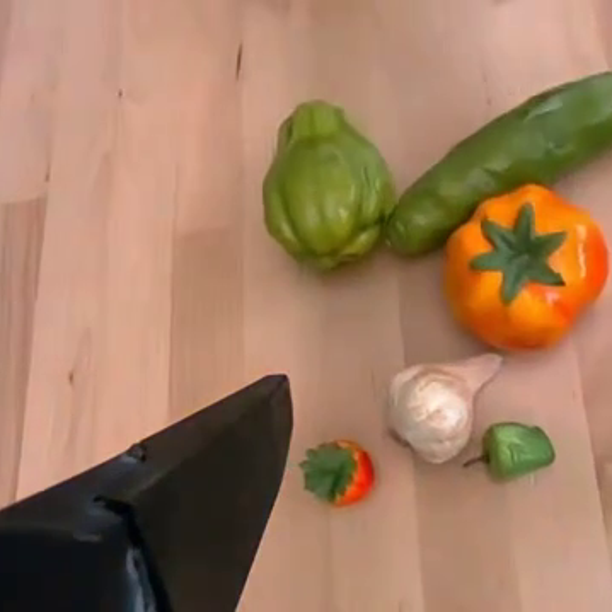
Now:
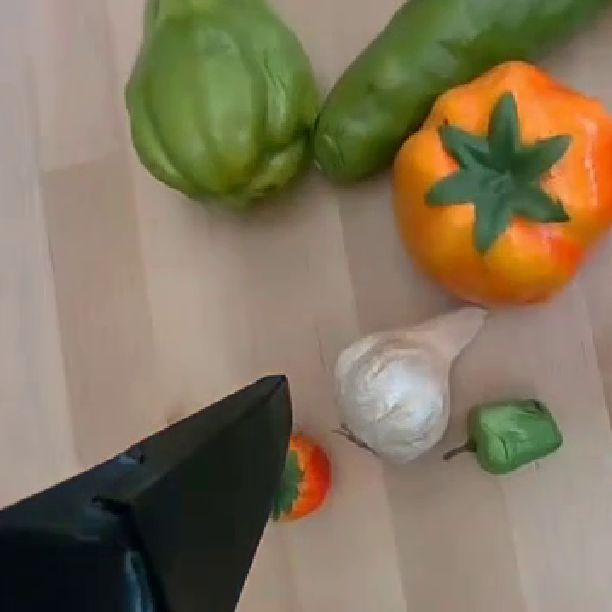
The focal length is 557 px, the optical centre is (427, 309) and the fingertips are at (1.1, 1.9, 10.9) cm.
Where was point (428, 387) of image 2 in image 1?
[458, 402]
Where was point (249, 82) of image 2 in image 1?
[353, 182]
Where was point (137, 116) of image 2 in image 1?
[270, 198]
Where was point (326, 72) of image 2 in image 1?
[396, 181]
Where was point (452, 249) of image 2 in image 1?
[484, 301]
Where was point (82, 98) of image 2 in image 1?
[213, 184]
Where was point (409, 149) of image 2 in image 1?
[460, 233]
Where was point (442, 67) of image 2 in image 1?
[484, 184]
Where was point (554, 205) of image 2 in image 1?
[556, 275]
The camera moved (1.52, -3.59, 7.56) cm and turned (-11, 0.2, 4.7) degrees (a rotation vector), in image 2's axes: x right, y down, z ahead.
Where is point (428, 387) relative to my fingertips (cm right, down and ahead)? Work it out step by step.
In image 1: (458, 402)
Lens distortion: small
Corrected for the turn = (458, 402) rotated by (11, -0.2, -4.7) degrees = (459, 292)
Shift in y = 292 - 387 = -95 px
Pixels from centre = 292 - 309 = -17 px
Depth = (focal length * move down - pixels from centre * move ahead) / shift = (557 * (-3.59) - (-17) * 7.56) / (-95) = (-1999.63 - (-128.52)) / (-95) = -1871.11 / (-95) = 19.7 cm
Right of the camera = (x - centre x) * depth / focal length = (428 - 427) * 19.7 / 557 = 0.0 cm
Down from the camera = (y - centre y) * depth / focal length = (387 - 309) * 19.7 / 557 = 2.8 cm
From the fingertips = (right, down, depth) - fingertips = (0.0, 2.8, 19.7) - (1.1, 1.9, 10.9) = (-1.1, 0.9, 8.8) cm
Would the fingertips close on that exact spot? no
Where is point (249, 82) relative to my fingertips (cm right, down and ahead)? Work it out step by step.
In image 1: (353, 182)
Lens distortion: small
Corrected for the turn = (353, 182) rotated by (11, -0.2, -4.7) degrees = (331, 70)
Shift in x = 331 - 249 = 82 px
Pixels from centre = 331 - 427 = -96 px
Depth = (focal length * move right - pixels from centre * move ahead) / shift = (557 * 1.52 - (-96) * 7.56) / 82 = (846.64 - (-725.76)) / 82 = 1572.4 / 82 = 19.2 cm
Right of the camera = (x - centre x) * depth / focal length = (249 - 427) * 19.2 / 557 = -6.1 cm
Down from the camera = (y - centre y) * depth / focal length = (82 - 309) * 19.2 / 557 = -7.8 cm
From the fingertips = (right, down, depth) - fingertips = (-6.1, -7.8, 19.2) - (1.1, 1.9, 10.9) = (-7.2, -9.7, 8.3) cm
Would the fingertips close on that exact spot? no
